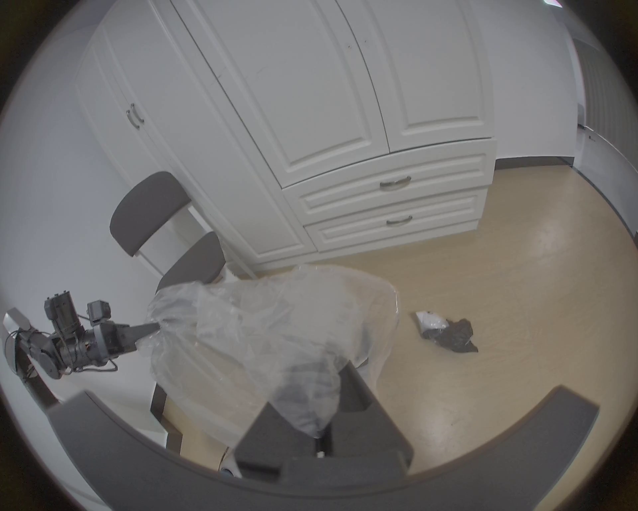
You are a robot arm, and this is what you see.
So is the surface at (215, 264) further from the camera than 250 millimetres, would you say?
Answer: Yes.
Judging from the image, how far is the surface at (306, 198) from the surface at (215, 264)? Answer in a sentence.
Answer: The direct distance between the surface at (306, 198) and the surface at (215, 264) works out to 389 millimetres.
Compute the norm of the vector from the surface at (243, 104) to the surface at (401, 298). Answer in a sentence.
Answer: Measured in 3D, the distance from the surface at (243, 104) to the surface at (401, 298) is 860 millimetres.
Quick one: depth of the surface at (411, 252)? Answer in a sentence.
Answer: By my estimate, the surface at (411, 252) is 732 millimetres from the camera.
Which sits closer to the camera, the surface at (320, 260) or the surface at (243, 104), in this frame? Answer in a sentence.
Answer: Of the two, the surface at (320, 260) and the surface at (243, 104), the one nearest the camera is the surface at (243, 104).
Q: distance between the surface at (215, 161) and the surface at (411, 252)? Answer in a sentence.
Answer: The surface at (215, 161) and the surface at (411, 252) are 900 millimetres apart.
